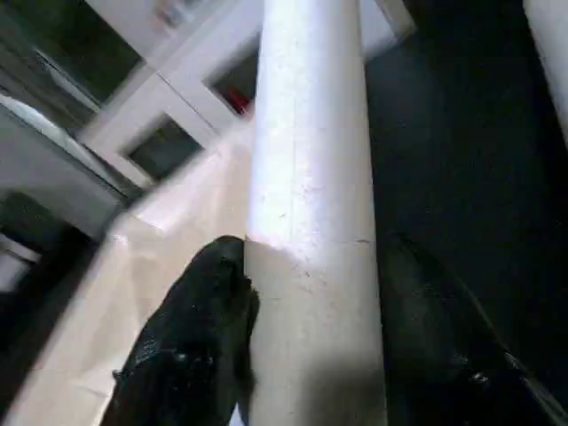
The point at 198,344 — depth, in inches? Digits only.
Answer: 2.5
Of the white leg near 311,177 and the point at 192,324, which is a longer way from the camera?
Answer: white leg near 311,177
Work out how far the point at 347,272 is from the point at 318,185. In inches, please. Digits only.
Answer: 0.9
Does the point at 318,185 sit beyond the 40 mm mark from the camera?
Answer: Yes.
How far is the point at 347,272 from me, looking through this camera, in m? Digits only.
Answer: 0.084
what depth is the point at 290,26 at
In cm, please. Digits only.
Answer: 11.3
